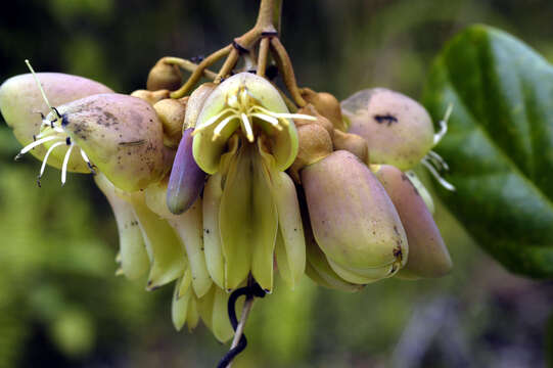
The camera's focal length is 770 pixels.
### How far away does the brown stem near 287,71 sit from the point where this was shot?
Somewhere near 22.4 cm.

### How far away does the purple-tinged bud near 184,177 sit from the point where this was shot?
Somewhere near 19.0 cm.

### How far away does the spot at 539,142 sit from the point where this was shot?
Somewhere near 29.4 cm.

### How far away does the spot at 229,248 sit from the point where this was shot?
Somewhere near 20.7 cm.

